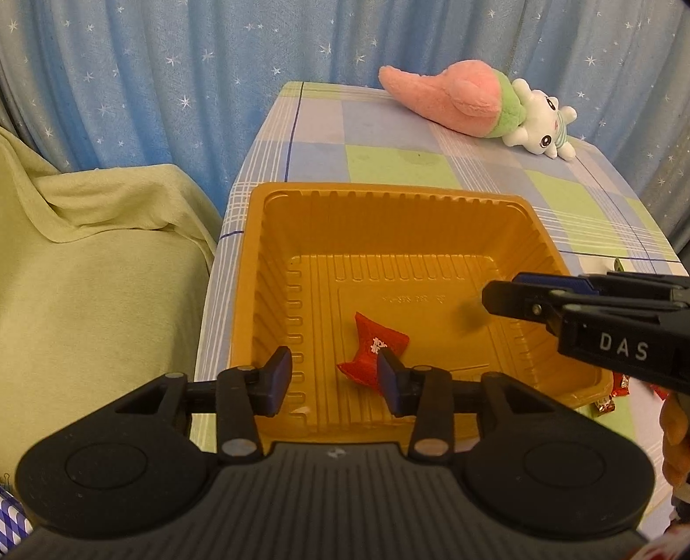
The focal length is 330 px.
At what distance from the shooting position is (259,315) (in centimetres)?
20.4

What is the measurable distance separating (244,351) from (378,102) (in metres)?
0.532

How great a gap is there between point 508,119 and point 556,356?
390 mm

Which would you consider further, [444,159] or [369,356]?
[444,159]

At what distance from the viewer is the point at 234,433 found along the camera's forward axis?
0.212 feet

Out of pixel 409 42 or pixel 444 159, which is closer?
pixel 444 159

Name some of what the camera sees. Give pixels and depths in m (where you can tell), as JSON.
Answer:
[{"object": "green-covered seat", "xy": [81, 260], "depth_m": 0.660}, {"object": "gold plastic tray", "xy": [432, 216], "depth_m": 0.296}, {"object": "red snack packet", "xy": [371, 348]}]

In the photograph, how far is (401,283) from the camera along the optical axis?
0.301 metres

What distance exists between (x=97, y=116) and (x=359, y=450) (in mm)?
997

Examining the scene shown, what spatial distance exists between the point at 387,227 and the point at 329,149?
18.8 cm

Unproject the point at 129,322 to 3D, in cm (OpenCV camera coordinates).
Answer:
(-46.0, 9.3, 58.9)

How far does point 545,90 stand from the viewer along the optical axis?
24.70 inches

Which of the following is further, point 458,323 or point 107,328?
point 107,328

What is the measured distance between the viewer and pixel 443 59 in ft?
2.013

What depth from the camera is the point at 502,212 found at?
0.989 feet

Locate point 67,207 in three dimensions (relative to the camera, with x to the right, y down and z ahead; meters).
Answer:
(-0.772, -0.201, 0.652)

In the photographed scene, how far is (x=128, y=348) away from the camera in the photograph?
55.7 centimetres

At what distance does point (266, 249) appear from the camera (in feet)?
0.796
